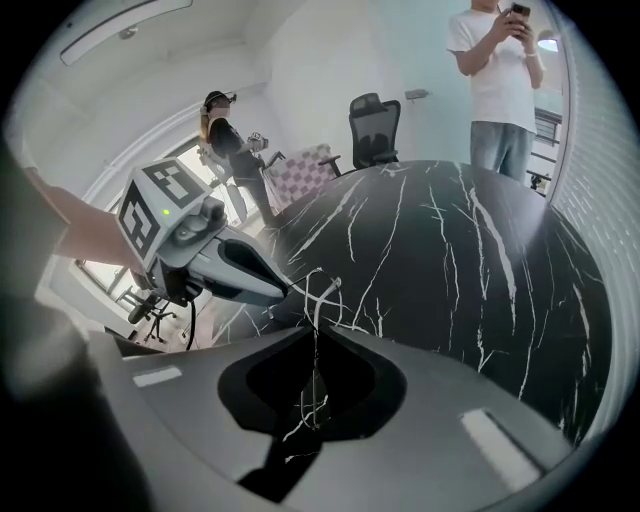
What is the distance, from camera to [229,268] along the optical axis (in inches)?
5.27

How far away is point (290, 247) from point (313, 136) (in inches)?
97.37

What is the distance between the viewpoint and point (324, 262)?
0.259 meters

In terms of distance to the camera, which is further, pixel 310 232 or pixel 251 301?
pixel 310 232

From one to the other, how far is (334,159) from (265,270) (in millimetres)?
1492

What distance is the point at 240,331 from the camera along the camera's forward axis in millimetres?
218

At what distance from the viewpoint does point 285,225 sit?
16.54 inches

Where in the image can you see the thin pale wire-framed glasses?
(322, 289)

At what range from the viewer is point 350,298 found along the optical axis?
194mm

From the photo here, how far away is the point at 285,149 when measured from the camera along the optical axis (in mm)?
2627

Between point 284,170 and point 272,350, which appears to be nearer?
point 272,350

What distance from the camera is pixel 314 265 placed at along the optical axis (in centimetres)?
26.3

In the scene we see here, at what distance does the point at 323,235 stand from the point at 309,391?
0.875 feet

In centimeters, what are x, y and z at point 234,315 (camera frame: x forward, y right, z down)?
(24.9, -15.6, 11.9)

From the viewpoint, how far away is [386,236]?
0.809 feet

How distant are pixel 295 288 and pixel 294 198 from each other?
4.171 ft

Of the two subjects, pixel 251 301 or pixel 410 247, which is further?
pixel 410 247

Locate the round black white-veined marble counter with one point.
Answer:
[480, 261]

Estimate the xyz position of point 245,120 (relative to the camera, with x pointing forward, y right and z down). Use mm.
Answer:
(2021, -1293, -2356)
